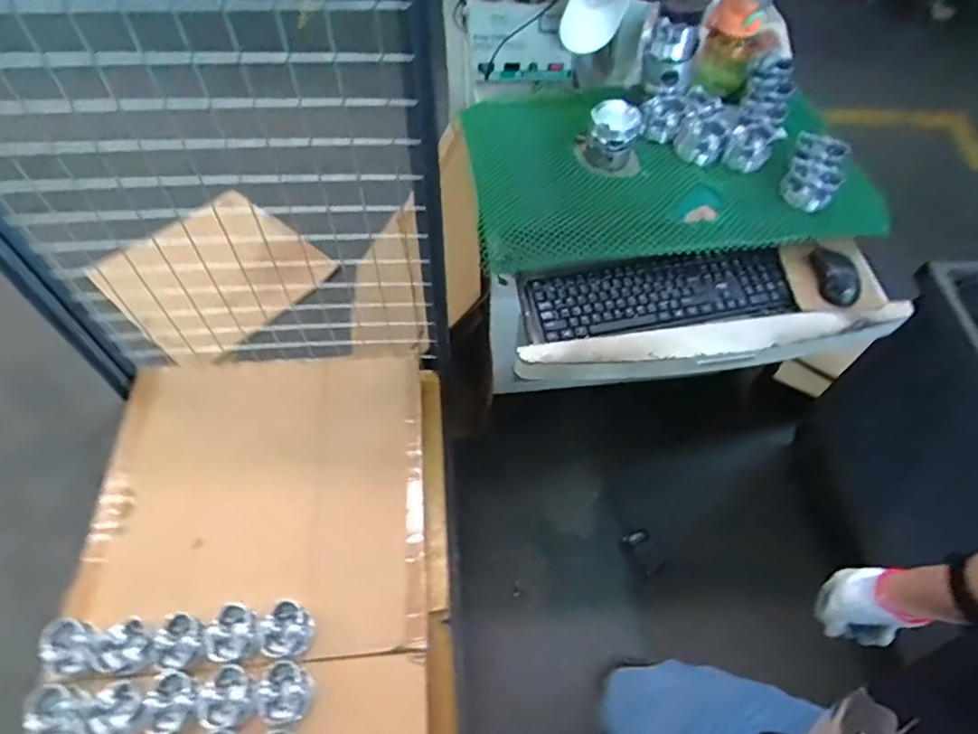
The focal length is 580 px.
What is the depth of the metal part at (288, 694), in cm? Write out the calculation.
Edges: (282, 660), (282, 727)
True size ~ 10.5 cm
Size in the image = 727 - 660 = 67 px
Depth = focal length * true size / size in the image = 580 * 10.5 / 67 = 90.9 cm
